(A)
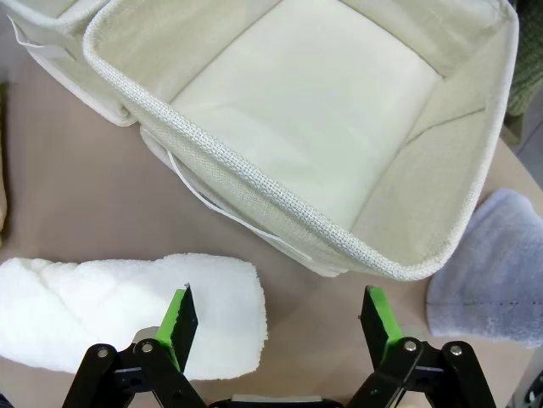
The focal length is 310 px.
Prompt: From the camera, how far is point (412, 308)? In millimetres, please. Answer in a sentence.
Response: Point (412, 308) has a depth from the camera of 259mm.

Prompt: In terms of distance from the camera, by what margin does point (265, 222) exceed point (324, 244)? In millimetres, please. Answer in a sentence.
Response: Measured from the camera, point (265, 222) sits behind point (324, 244) by 35mm.

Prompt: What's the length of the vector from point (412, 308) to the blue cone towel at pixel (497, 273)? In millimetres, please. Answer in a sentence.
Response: The distance from point (412, 308) to the blue cone towel at pixel (497, 273) is 100mm.

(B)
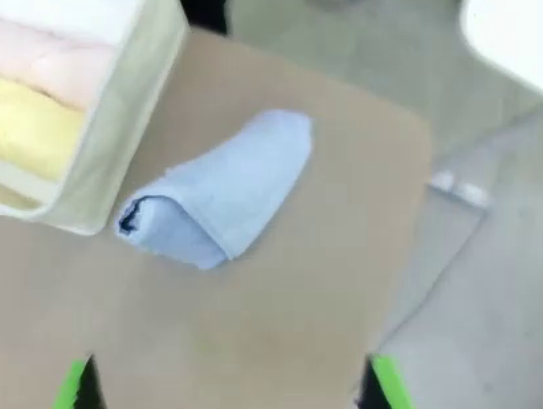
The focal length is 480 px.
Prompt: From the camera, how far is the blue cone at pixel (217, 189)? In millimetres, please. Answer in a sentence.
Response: The blue cone at pixel (217, 189) is at a depth of 378mm.

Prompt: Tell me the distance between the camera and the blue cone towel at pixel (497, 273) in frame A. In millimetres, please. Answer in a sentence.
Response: The camera is separated from the blue cone towel at pixel (497, 273) in frame A by 175mm.

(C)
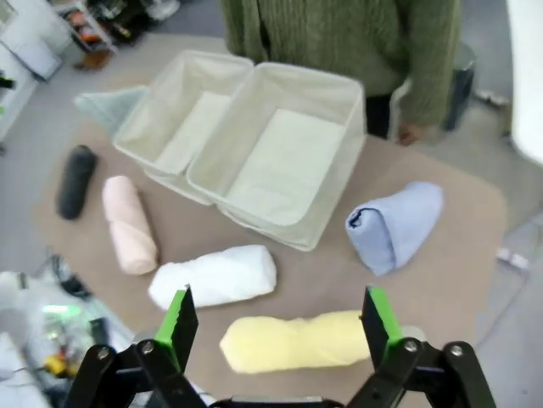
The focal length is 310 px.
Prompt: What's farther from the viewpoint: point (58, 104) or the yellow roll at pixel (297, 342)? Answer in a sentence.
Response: Of point (58, 104) and the yellow roll at pixel (297, 342), the one farther from the camera is point (58, 104).

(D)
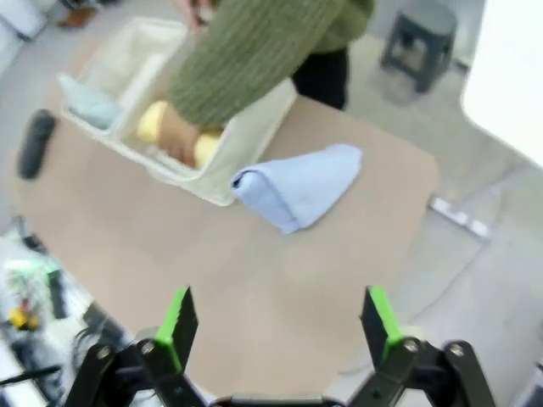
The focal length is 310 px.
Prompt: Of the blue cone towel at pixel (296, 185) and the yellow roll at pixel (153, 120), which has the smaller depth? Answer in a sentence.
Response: Of the yellow roll at pixel (153, 120) and the blue cone towel at pixel (296, 185), the one nearer the lens is the blue cone towel.

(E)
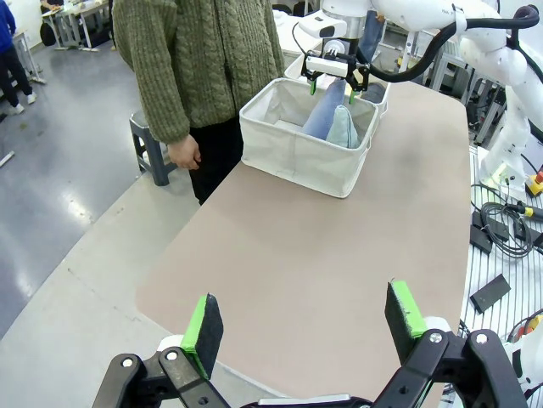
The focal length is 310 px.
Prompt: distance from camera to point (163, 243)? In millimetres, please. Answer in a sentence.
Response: The z-distance from the camera to point (163, 243) is 1625mm.

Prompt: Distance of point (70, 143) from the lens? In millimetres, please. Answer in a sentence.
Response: The camera sees point (70, 143) at a depth of 2178mm.

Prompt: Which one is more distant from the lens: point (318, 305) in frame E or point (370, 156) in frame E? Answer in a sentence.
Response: Of point (318, 305) in frame E and point (370, 156) in frame E, the one sitting further away is point (370, 156) in frame E.

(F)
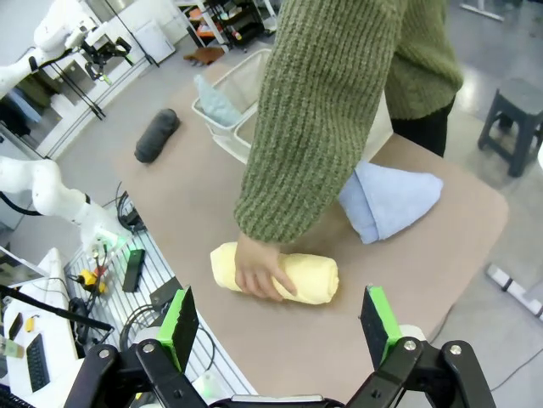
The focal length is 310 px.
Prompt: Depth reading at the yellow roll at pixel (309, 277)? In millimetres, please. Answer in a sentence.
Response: The distance from the camera to the yellow roll at pixel (309, 277) is 494mm.

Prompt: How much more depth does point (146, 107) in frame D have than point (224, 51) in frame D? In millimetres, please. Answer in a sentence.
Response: Taking point (224, 51) in frame D as the reference, point (146, 107) in frame D is farther away by 193mm.

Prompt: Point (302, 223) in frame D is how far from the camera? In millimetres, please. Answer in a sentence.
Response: Measured from the camera, point (302, 223) in frame D is 492mm away.

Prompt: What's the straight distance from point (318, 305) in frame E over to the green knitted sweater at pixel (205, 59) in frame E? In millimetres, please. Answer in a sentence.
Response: The direct distance between point (318, 305) in frame E and the green knitted sweater at pixel (205, 59) in frame E works out to 626mm.

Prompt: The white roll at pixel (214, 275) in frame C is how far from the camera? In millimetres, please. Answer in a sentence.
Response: The distance between the camera and the white roll at pixel (214, 275) in frame C comes out to 494mm.

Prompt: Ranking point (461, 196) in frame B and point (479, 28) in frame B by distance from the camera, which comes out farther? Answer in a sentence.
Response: In terms of distance to the camera, between point (461, 196) in frame B and point (479, 28) in frame B the larger belongs to point (461, 196) in frame B.

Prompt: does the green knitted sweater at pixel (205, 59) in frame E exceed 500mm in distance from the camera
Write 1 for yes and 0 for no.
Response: 1

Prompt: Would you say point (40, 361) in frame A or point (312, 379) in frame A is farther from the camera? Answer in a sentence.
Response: Between point (40, 361) in frame A and point (312, 379) in frame A, the one lying at greater depth is point (312, 379) in frame A.

